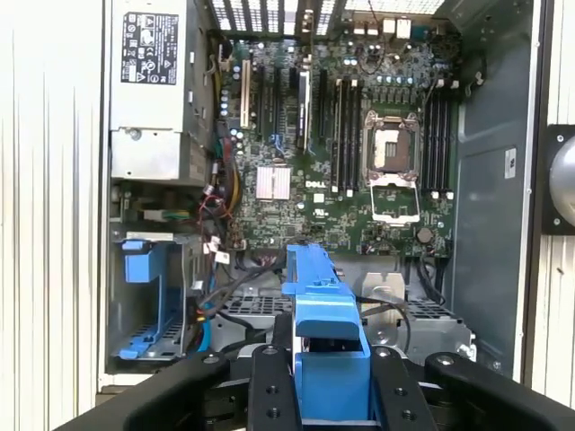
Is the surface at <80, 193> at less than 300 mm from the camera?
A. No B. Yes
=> A
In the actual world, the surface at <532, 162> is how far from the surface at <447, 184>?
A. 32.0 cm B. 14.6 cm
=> B
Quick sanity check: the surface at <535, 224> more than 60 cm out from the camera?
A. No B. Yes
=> A
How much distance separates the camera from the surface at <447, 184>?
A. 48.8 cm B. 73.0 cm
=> A
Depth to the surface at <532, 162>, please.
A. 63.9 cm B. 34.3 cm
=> B
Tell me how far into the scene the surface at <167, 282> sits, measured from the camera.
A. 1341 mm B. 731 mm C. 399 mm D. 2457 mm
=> C
